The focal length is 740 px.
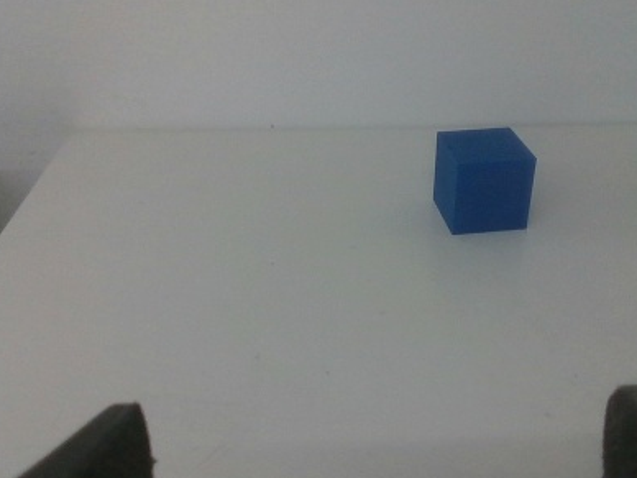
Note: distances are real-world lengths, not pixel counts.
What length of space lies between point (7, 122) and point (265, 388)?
0.40 meters

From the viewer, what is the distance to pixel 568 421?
33.1 centimetres

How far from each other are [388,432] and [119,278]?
0.20 meters

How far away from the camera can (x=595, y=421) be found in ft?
1.09

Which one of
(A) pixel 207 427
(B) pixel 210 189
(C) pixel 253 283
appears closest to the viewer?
(A) pixel 207 427

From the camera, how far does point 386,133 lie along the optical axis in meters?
0.63

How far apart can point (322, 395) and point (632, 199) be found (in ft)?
0.96

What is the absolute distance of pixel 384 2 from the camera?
581 mm

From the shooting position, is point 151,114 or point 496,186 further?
point 151,114

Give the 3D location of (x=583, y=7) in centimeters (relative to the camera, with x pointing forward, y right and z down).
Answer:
(58.4, 20.9, -18.3)

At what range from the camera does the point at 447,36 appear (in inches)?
23.41

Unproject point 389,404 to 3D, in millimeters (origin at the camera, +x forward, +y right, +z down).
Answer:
(345, 33, 78)

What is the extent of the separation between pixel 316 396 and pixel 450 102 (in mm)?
349

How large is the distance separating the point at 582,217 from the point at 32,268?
354 millimetres

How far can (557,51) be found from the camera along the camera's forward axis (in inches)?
23.71

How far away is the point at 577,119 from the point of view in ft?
2.07

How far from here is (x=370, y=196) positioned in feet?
1.74

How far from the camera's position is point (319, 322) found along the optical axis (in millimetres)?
402

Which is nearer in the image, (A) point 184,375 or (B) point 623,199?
(A) point 184,375

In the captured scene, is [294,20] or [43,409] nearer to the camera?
[43,409]

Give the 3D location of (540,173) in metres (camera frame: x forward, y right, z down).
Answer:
(0.557, 0.168, -0.050)

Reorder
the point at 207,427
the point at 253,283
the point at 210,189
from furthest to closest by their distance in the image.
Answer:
the point at 210,189
the point at 253,283
the point at 207,427

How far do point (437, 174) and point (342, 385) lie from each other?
0.629 feet
